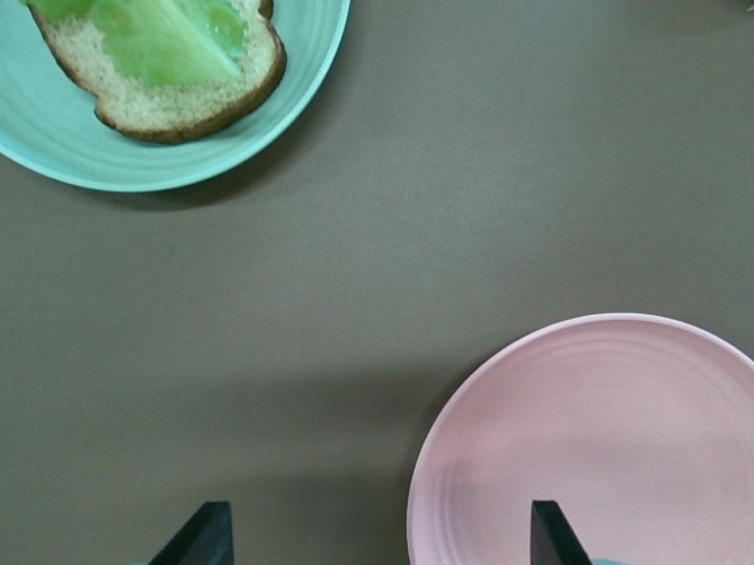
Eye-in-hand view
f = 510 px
Input: Suppose a camera move to centre the pink plate at (636, 420) is too large. Which side of centre will the pink plate at (636, 420) end up on, right or left?
Output: left
Input: Suppose the planner mirrors the frame horizontally. Which side, right or left, holds the green plate at (45, 125)?
Output: right
